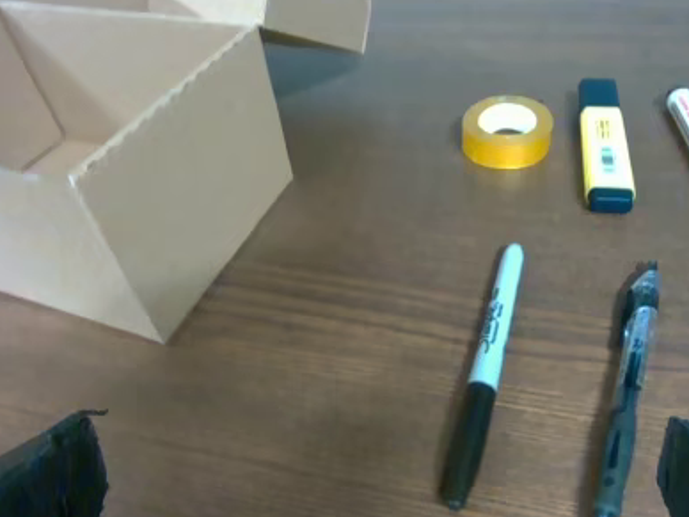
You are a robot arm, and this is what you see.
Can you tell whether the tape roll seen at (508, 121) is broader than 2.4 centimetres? Yes
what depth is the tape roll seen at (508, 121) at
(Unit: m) About 0.364 metres
